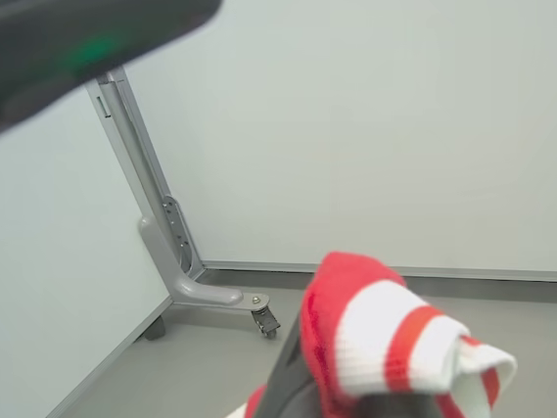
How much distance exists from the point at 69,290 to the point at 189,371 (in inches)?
10.04

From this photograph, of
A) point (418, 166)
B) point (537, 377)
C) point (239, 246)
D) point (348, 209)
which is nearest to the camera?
point (537, 377)

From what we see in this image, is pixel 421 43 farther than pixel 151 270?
No

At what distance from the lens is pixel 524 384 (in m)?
0.64

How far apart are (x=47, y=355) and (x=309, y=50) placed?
2.014 ft

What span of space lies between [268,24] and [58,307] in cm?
54.4

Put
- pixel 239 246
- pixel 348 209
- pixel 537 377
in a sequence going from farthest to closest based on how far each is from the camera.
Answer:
pixel 239 246 → pixel 348 209 → pixel 537 377

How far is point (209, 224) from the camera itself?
101.9 centimetres

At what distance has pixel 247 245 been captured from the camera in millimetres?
1002

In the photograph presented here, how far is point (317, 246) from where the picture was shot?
3.021 ft

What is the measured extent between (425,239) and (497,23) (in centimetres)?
35.5

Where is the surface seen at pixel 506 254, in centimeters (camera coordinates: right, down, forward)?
(38.0, 7.4, 76.2)

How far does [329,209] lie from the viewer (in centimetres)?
87.7

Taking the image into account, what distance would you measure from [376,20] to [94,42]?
693mm

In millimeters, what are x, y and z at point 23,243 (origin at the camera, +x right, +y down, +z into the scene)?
(-362, 51, 720)

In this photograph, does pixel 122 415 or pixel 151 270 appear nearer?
pixel 122 415

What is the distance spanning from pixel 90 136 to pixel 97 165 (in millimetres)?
48

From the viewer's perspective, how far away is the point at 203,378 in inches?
33.49

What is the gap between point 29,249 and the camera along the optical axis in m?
0.73

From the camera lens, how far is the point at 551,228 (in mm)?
712

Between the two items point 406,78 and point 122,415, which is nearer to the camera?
point 406,78

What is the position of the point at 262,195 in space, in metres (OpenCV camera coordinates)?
(-0.028, -0.024, 0.924)

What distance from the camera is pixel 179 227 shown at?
3.406 ft
